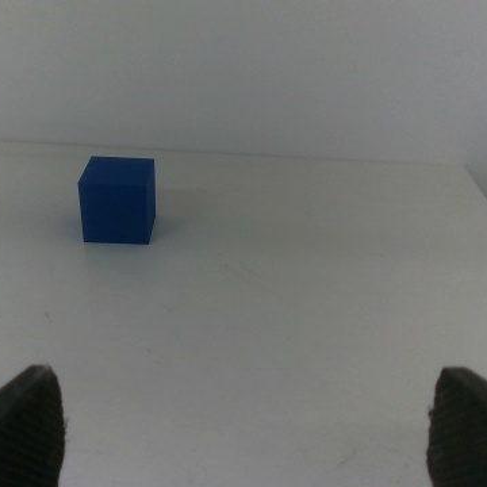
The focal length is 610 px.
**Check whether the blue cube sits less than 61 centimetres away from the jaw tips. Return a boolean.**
true

